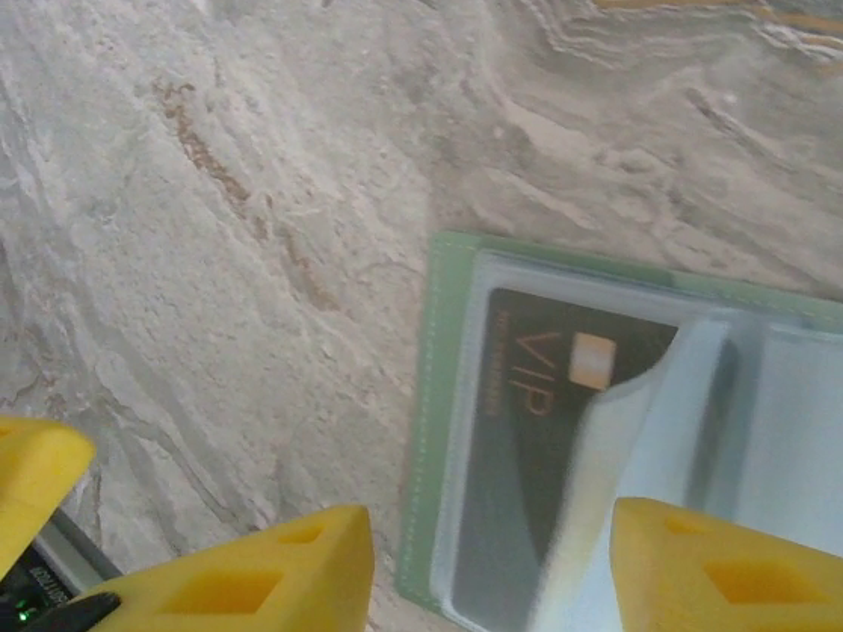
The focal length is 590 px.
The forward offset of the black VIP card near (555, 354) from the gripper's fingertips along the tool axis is 4 centimeters.
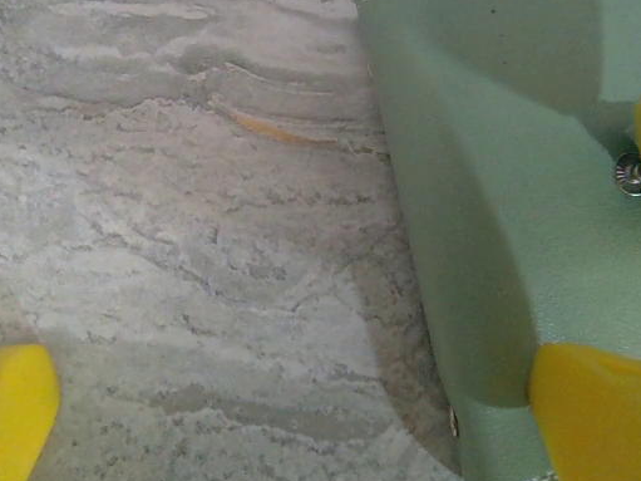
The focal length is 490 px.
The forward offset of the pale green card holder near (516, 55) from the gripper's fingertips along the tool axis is 4 centimeters.
